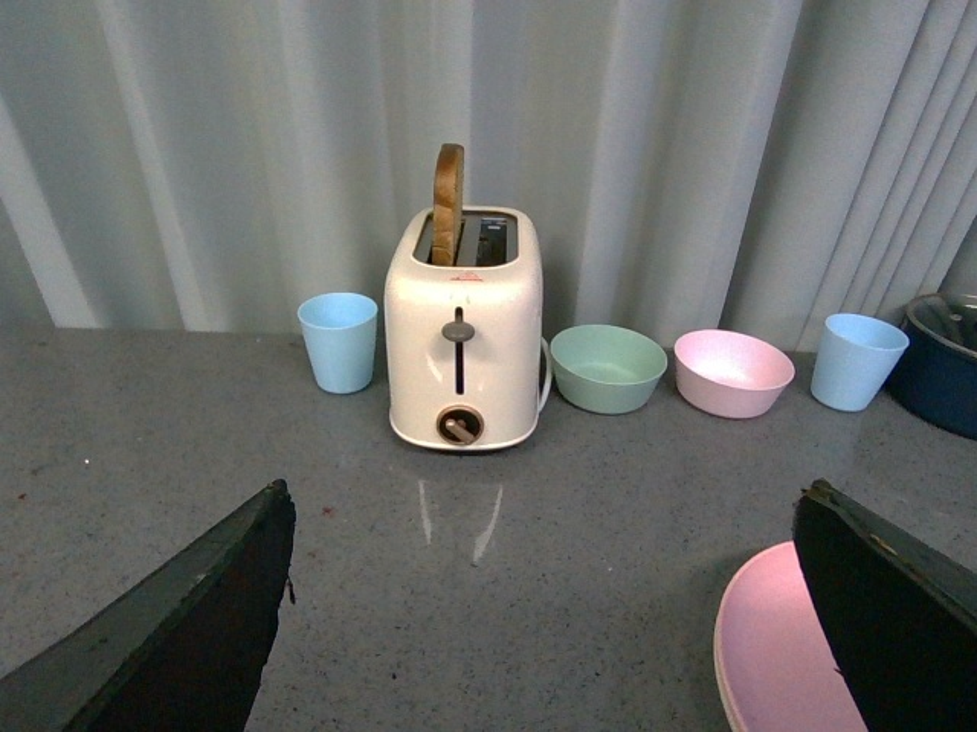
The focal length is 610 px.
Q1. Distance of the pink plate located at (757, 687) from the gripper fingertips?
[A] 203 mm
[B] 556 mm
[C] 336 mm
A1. C

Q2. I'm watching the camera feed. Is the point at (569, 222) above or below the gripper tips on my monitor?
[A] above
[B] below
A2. A

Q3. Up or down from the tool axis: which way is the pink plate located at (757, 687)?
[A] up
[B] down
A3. B

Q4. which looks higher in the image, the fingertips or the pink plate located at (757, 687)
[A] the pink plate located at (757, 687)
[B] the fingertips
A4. B

